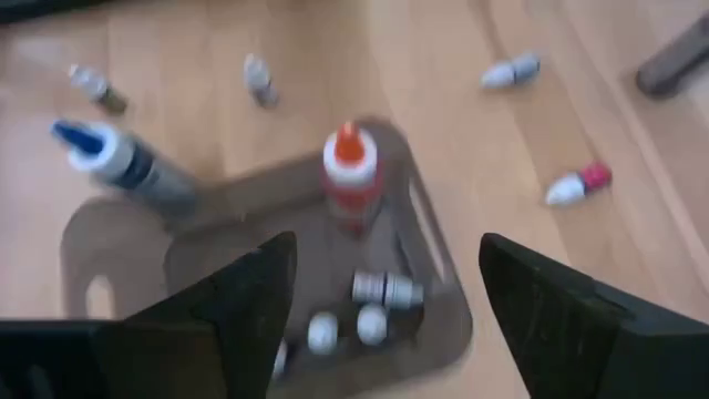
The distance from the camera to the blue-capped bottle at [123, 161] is 200 mm.
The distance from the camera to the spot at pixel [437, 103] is 297 mm.
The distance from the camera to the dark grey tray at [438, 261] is 261 mm.
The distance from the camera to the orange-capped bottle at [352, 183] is 182 mm.
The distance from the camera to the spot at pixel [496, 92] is 297 mm.
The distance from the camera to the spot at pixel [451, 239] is 265 mm.
